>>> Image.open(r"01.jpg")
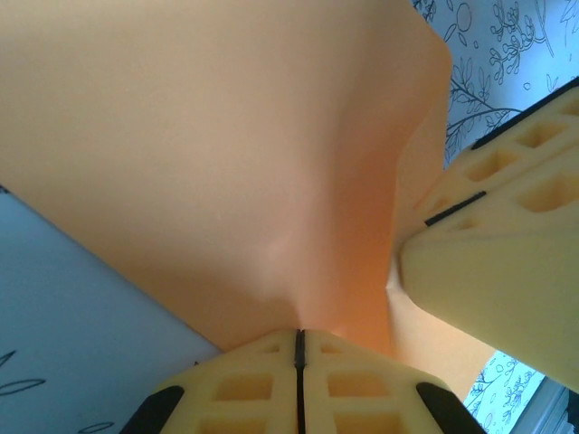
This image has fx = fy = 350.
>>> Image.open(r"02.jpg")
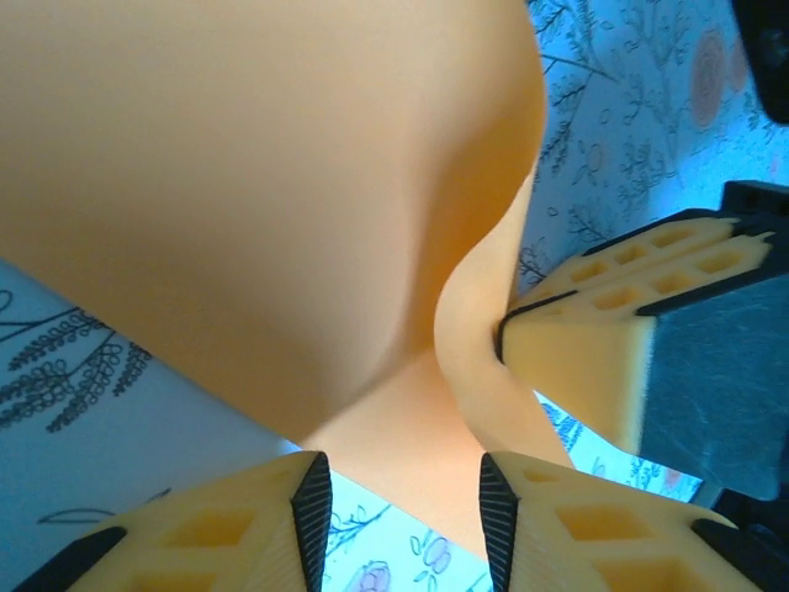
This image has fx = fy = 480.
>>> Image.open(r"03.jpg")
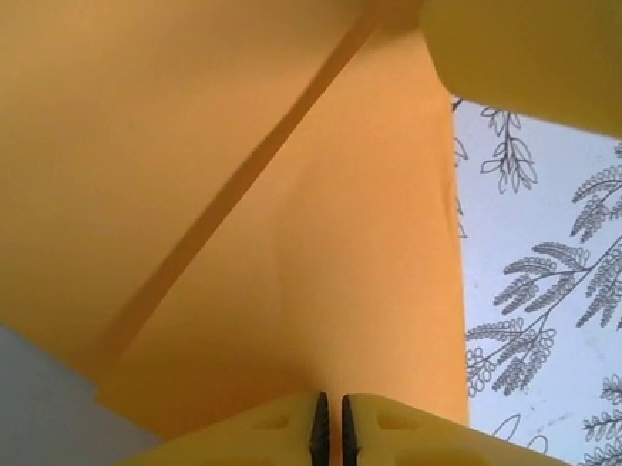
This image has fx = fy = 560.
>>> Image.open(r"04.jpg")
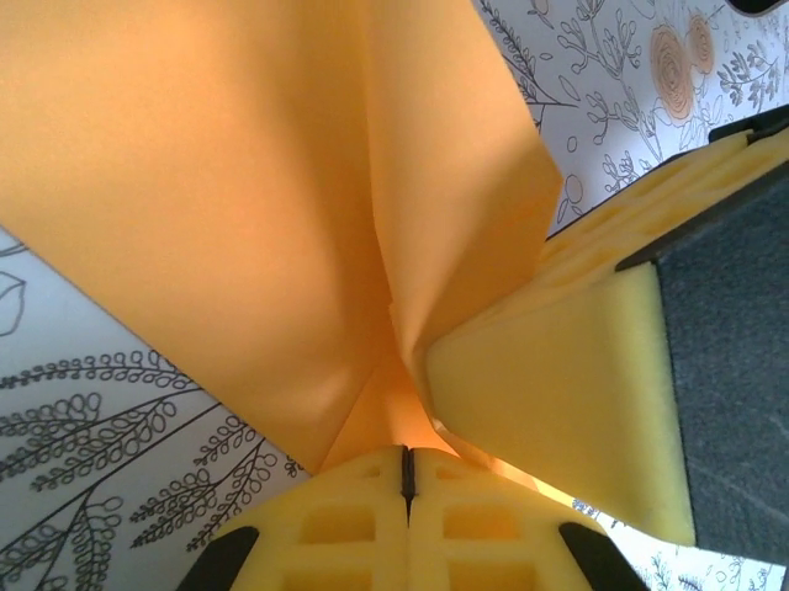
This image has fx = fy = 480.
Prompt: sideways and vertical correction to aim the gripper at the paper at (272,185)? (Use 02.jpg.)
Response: Left by 2.4 centimeters, up by 5.2 centimeters

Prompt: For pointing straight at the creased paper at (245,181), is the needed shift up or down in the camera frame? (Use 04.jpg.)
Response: Up

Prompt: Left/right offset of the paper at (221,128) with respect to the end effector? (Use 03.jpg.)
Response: Left by 2.0 centimeters

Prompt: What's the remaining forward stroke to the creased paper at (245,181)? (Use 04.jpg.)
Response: 1.2 centimeters

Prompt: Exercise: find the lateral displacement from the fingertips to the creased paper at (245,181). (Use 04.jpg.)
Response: Left by 2.8 centimeters

